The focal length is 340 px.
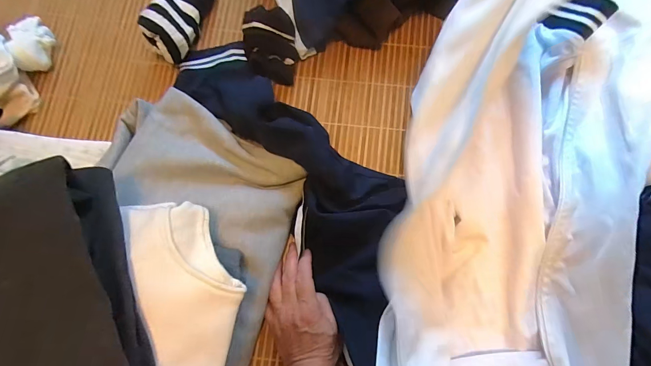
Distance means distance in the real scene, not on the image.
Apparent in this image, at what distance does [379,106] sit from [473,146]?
0.468 feet

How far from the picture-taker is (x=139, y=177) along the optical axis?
384 millimetres

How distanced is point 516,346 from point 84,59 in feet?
2.340

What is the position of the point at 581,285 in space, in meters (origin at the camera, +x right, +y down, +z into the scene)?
(0.292, 0.117, 0.377)

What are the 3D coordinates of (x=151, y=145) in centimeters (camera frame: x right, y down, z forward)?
(-20.4, -4.4, 40.2)

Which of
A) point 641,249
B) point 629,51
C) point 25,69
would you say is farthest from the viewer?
point 25,69

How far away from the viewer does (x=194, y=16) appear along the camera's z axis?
500 mm

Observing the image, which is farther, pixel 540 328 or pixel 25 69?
pixel 25 69

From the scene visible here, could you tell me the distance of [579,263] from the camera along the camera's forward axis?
0.388m

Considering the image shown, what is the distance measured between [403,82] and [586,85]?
0.798ft

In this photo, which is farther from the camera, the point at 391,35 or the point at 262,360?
the point at 391,35

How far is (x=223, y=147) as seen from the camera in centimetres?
41.9

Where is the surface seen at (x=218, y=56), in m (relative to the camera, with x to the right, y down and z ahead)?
(-0.160, -0.190, 0.514)

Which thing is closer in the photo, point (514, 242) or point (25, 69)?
point (514, 242)

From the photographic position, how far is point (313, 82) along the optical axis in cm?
50.3

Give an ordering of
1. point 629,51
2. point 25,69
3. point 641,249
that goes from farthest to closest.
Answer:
point 25,69 > point 629,51 > point 641,249

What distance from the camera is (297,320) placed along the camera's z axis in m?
0.386

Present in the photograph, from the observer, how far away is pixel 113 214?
0.996 ft

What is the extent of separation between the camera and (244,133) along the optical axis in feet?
1.380

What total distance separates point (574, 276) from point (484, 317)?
114mm

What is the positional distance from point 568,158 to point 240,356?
1.563ft

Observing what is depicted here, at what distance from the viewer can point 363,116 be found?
1.587ft

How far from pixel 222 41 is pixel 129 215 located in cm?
32.1
